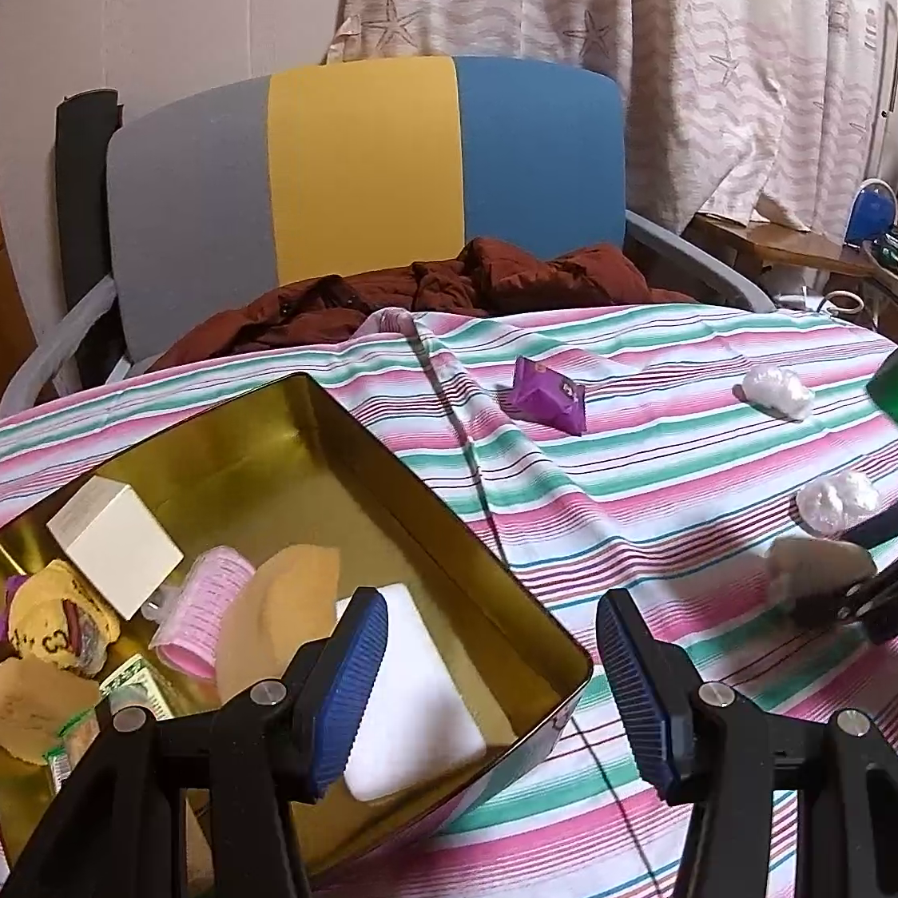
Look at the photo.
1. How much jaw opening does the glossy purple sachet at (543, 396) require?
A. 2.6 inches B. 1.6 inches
B. 1.6 inches
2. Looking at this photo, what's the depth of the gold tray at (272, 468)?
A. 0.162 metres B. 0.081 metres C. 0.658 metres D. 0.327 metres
D. 0.327 metres
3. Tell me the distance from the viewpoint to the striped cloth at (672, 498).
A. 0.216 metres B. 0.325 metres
B. 0.325 metres
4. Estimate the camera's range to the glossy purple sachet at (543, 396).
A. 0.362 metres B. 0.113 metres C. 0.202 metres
A. 0.362 metres
